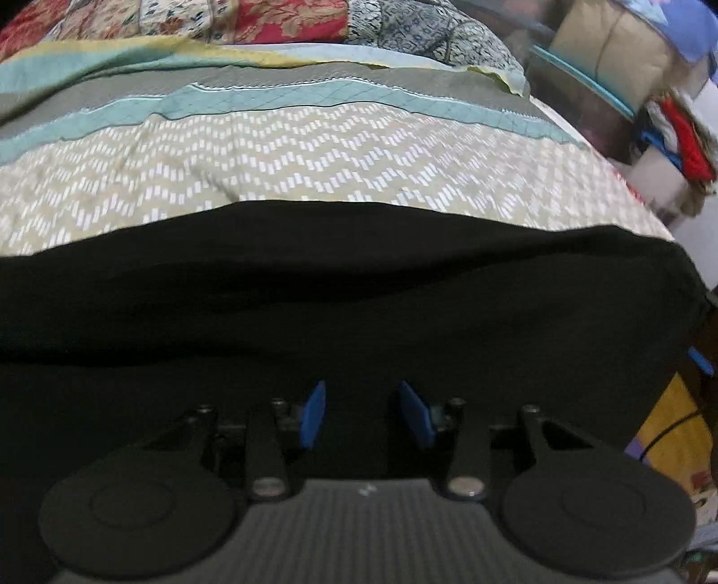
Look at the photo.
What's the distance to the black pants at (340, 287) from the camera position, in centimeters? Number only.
16.2

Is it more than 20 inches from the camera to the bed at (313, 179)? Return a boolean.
false

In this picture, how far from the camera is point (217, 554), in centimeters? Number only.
3.9

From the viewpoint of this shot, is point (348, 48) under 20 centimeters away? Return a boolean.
false

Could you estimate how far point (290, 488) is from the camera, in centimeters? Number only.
5.9

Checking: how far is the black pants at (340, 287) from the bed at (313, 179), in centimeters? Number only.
13.3

